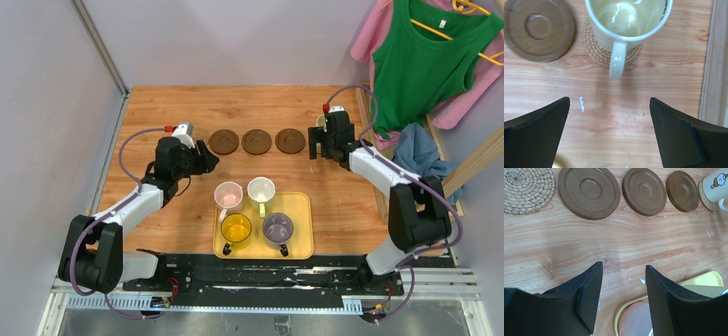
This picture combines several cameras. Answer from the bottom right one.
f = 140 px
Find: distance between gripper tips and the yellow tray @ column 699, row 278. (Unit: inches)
10.9

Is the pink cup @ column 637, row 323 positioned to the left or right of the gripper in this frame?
right

